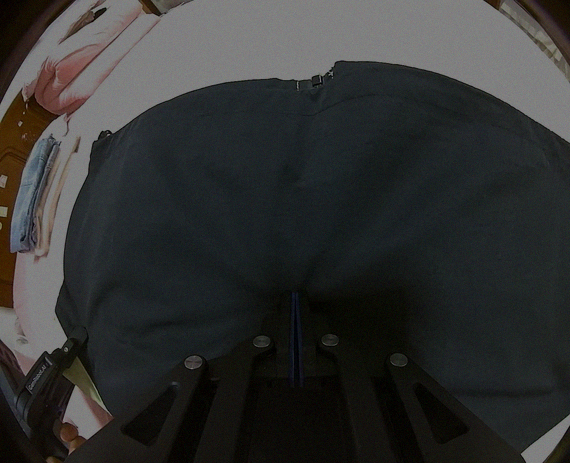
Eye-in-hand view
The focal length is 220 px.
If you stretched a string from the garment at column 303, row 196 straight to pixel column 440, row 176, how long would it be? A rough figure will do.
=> approximately 82 mm
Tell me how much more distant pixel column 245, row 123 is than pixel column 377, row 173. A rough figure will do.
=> approximately 29 mm
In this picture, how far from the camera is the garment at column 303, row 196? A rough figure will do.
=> approximately 121 mm
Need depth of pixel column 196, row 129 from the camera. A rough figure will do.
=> approximately 147 mm
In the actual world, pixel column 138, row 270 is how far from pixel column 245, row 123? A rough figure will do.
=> approximately 135 mm
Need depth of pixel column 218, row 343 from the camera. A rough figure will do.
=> approximately 117 mm
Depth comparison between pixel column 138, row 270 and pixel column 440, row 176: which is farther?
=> pixel column 138, row 270
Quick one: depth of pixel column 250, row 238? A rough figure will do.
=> approximately 128 mm
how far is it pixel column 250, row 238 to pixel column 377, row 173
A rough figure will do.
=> approximately 82 mm
